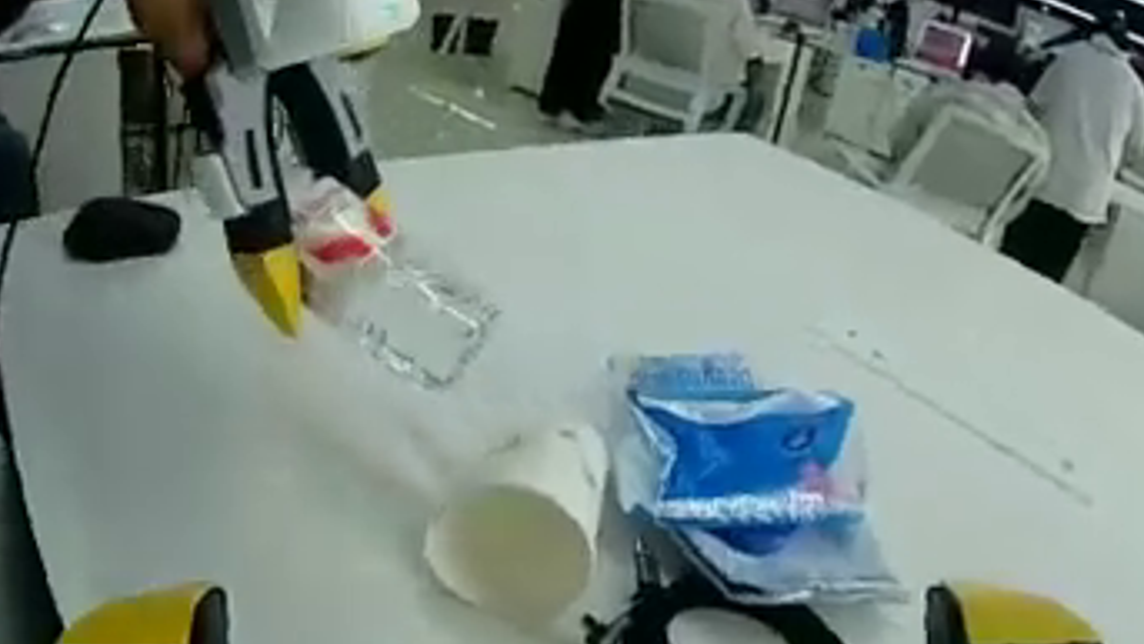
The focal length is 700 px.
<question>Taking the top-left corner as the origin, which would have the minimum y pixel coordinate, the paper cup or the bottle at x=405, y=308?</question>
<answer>the bottle</answer>
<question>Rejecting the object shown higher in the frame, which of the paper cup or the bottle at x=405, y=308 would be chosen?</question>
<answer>the paper cup</answer>
